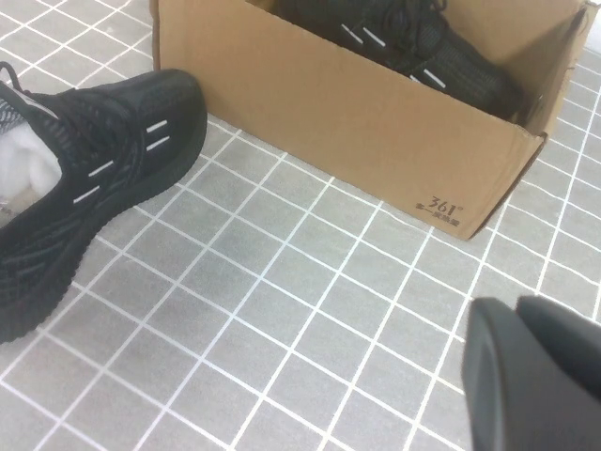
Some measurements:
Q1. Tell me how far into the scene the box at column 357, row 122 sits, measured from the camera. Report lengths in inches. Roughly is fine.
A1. 17

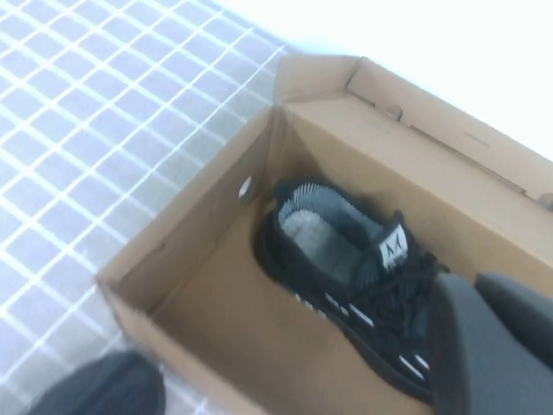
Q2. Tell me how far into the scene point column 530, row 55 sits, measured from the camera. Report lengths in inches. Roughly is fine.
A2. 19

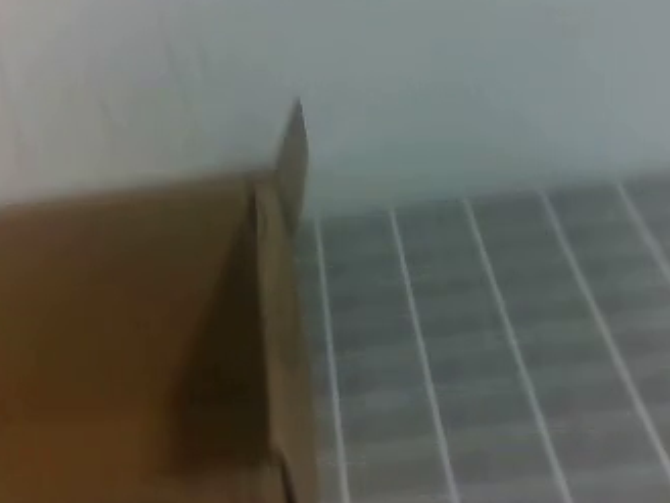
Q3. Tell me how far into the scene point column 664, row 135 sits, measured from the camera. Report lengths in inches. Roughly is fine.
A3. 31

